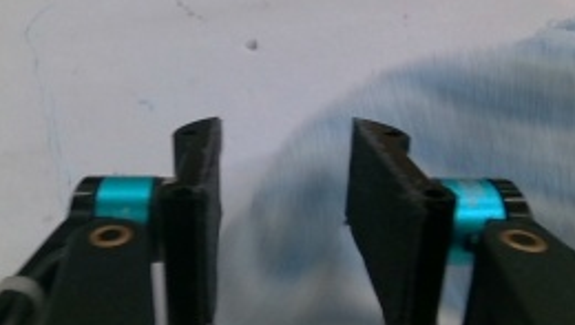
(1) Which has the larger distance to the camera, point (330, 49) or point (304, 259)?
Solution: point (330, 49)
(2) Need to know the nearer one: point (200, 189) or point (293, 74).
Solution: point (200, 189)
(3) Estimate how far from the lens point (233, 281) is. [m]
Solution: 0.145
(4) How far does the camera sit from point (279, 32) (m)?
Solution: 0.224
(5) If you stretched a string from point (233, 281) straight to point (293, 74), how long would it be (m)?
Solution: 0.098
